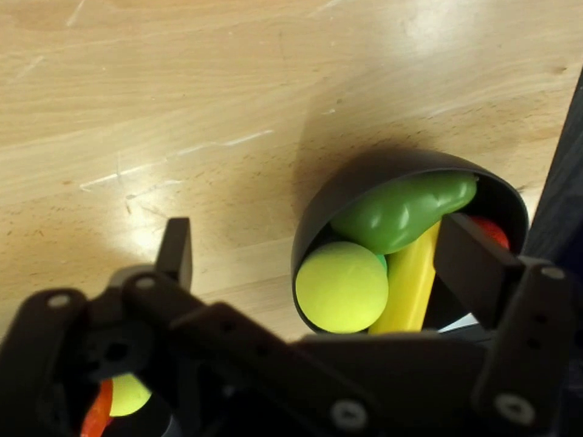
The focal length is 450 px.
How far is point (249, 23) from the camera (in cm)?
25.7
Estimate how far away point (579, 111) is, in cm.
135.6
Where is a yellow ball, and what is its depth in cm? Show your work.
Pixel: (343, 287)
Endpoints: (295, 287), (388, 287)
Size in the image = 388 − 295 = 93 px
True size ≈ 6.4 cm
Depth = focal length × true size ÷ size in the image = 450 × 6.4 ÷ 93 = 31.0 cm
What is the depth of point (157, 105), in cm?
27.9
